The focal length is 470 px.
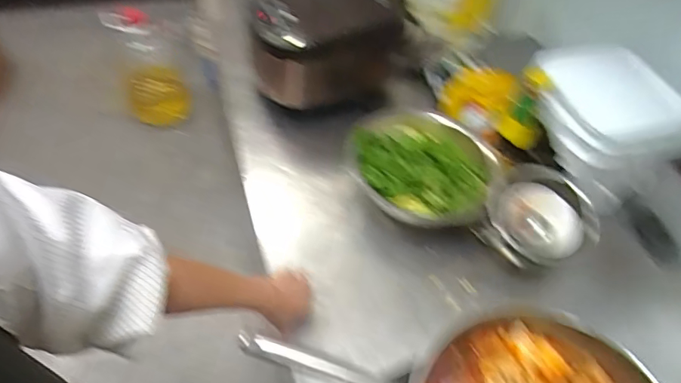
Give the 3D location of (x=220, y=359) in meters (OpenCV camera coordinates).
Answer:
(-0.362, 0.508, 1.412)

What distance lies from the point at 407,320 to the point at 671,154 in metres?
0.545

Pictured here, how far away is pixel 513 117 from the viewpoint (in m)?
0.904

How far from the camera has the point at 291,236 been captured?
2.943 ft

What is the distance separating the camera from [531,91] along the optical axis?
2.708 ft

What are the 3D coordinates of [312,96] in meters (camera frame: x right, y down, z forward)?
(-0.060, -0.207, 1.010)

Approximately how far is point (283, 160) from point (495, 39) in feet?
1.986

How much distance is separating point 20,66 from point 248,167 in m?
1.518

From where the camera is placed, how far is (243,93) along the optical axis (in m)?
1.140

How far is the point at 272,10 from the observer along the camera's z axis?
38.86 inches

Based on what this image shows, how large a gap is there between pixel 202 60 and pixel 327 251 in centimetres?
145.2

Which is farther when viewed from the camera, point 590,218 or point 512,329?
point 590,218

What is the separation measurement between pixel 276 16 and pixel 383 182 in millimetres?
422

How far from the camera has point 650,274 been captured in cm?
98.3

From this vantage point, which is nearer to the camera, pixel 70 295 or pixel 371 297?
pixel 70 295

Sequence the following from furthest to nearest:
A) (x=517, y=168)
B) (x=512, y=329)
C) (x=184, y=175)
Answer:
1. (x=184, y=175)
2. (x=517, y=168)
3. (x=512, y=329)

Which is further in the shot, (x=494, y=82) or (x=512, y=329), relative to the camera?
(x=494, y=82)

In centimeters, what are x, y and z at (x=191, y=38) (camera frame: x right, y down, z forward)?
(-67.3, -69.0, 210.8)

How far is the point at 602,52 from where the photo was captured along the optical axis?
85.4 centimetres

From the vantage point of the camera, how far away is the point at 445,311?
0.798 meters

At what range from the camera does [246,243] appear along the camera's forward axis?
1.817m

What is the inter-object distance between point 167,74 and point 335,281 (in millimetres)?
1400

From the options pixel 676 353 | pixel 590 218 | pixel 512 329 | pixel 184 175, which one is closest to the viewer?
pixel 512 329
